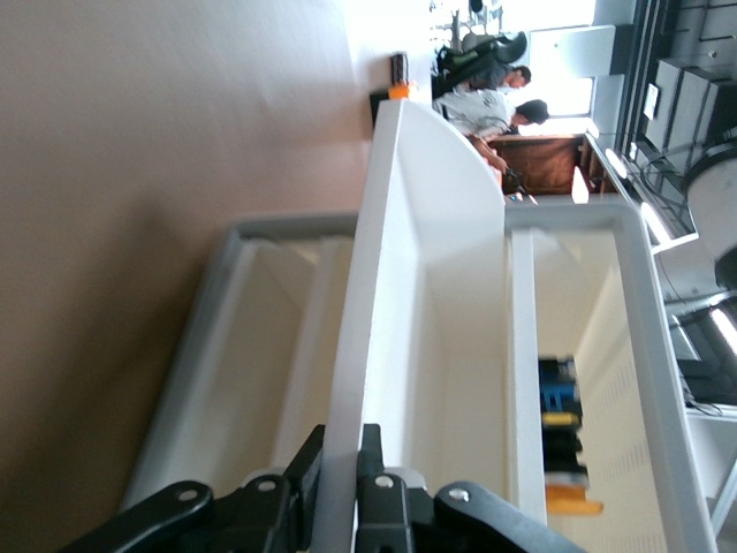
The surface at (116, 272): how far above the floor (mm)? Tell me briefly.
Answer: Its height is 0 mm.
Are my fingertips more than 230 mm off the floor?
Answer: Nope.
